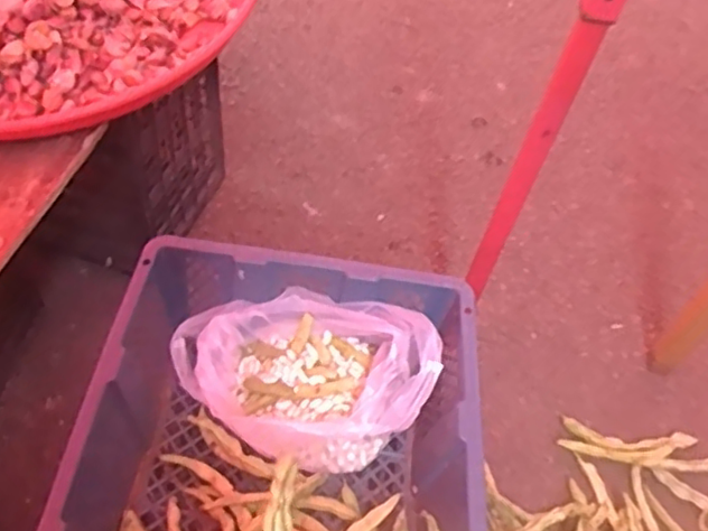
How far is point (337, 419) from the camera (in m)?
0.69
